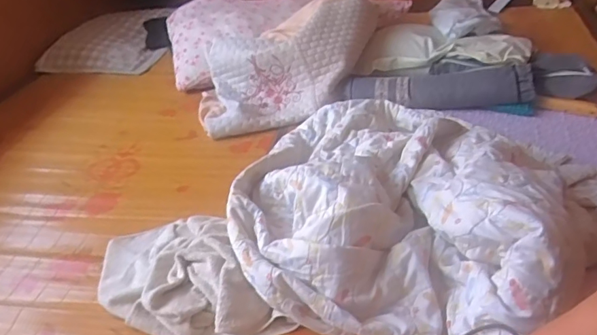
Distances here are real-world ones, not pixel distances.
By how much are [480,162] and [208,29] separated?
46.72 inches

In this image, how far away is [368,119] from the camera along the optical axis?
113.9 cm

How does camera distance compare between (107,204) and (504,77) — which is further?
(504,77)

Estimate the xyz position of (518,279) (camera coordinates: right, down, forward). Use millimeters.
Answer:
(265, 135, 555)

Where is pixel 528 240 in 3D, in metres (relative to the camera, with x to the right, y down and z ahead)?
(0.286, 0.091, 0.573)

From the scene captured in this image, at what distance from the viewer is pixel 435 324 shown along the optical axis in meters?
0.629

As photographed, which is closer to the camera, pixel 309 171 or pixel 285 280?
pixel 285 280

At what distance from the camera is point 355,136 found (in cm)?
107.1

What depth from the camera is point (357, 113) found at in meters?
1.147

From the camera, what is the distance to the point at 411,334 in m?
0.617

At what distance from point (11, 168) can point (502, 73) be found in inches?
51.96

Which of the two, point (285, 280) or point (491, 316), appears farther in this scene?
point (285, 280)

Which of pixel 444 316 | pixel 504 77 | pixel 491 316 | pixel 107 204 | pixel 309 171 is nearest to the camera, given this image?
pixel 491 316

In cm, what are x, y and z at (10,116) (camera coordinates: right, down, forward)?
(-86.8, -15.4, 151.3)

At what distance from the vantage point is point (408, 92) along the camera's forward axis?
133.3 cm

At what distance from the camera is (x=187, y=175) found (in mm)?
1131

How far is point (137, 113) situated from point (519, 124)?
1.087 metres

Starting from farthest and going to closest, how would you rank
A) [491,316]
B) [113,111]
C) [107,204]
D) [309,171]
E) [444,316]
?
[113,111] > [107,204] > [309,171] > [444,316] > [491,316]

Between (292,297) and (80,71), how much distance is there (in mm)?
1473

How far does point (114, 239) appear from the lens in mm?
933

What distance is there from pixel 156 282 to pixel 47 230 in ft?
1.233

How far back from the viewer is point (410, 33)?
1.611 m

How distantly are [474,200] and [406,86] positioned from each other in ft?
2.397
